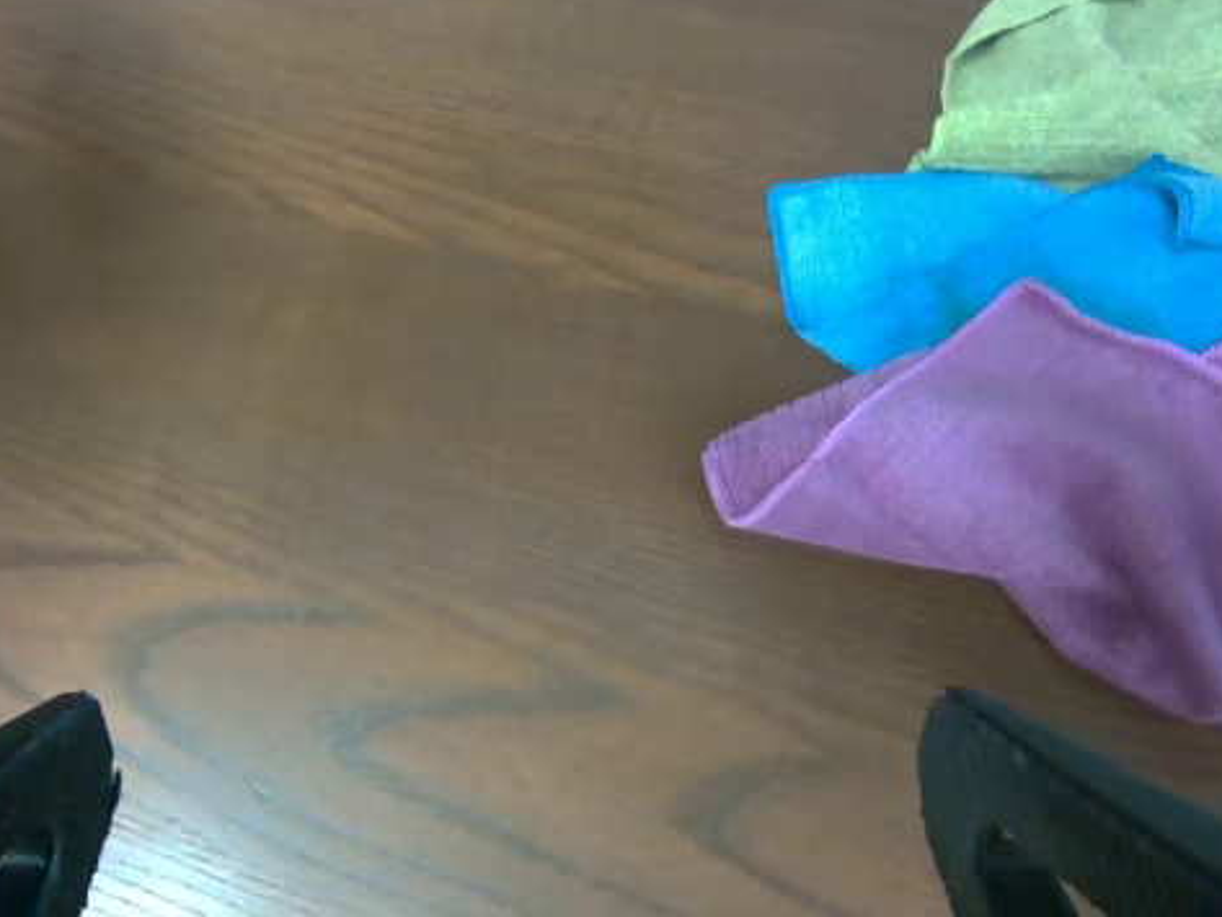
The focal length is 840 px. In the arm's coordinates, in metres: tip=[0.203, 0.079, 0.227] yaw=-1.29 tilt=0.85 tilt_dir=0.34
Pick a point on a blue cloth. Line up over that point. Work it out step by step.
Blue cloth: pixel (1187, 257)
Spot straight below the gripper: (551, 799)
Error right in the picture ≈ 0.261 m
Error up in the picture ≈ 0.201 m
Picture right, in the arm's axes = (cos(yaw), sin(yaw)) = (cos(-1.29), sin(-1.29)) = (0.277, -0.961)
Picture up, in the arm's axes = (-sin(yaw), cos(yaw)) = (0.961, 0.277)
Move = error right × picture right + error up × picture up = 0.261 × (0.277, -0.961) + 0.201 × (0.961, 0.277) = (0.265, -0.195) m
Goal = tip + move = (0.203, 0.079) + (0.265, -0.195) = (0.468, -0.116) m
Length of the move = √(0.265² + (-0.195)²) = 0.329 m
Lined up before the move (within 0.02 m)? 0.329 ≥ 0.02, so no
